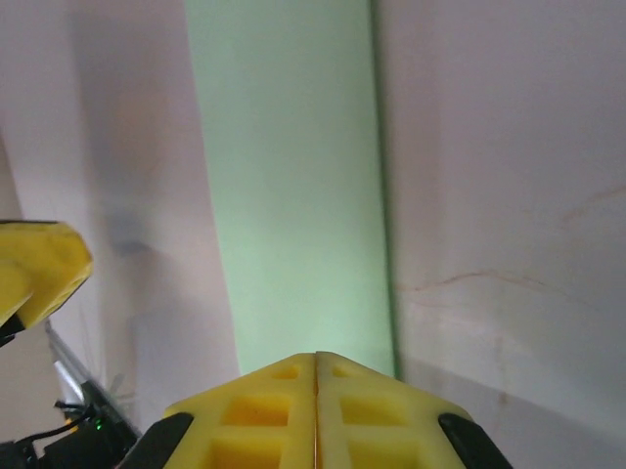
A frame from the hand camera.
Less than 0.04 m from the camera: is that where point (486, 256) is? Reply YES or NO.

NO

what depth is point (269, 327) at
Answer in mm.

171 mm

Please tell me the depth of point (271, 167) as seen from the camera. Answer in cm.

14.6 cm

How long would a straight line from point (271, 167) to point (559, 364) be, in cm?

10.8 cm

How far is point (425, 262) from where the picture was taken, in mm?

109 mm

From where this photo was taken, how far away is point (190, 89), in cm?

17.3 cm

